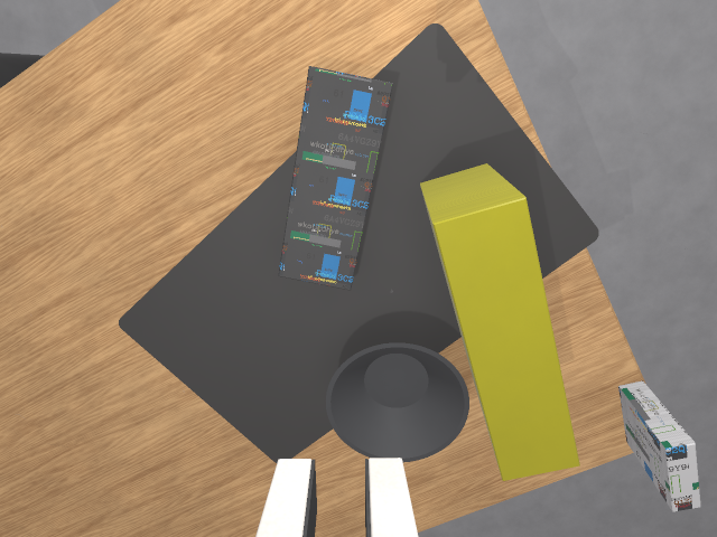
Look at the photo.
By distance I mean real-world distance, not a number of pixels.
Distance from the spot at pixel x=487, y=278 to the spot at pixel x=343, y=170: 5.4 inches
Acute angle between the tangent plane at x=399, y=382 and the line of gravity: 90°
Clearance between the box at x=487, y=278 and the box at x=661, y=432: 3.1 inches
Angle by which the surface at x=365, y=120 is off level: 0°
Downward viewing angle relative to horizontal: 69°
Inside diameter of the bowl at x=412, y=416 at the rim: 4.4 inches
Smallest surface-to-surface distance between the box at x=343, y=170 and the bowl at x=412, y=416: 1.9 inches
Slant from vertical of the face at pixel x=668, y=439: 0°
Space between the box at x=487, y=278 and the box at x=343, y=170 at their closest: 1.4 inches
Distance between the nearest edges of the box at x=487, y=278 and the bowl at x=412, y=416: 0.3 inches
